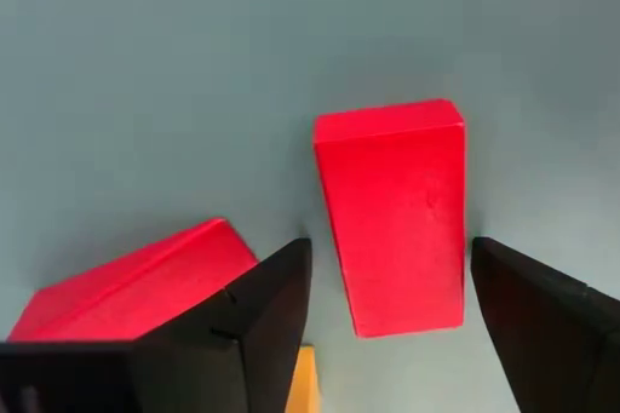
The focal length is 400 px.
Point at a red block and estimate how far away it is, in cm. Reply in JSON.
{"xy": [388, 148], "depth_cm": 8.3}
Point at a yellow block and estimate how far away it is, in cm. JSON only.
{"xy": [305, 393], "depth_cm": 11.7}
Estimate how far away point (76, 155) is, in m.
0.094
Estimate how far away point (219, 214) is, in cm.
10.3
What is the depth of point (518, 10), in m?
0.078
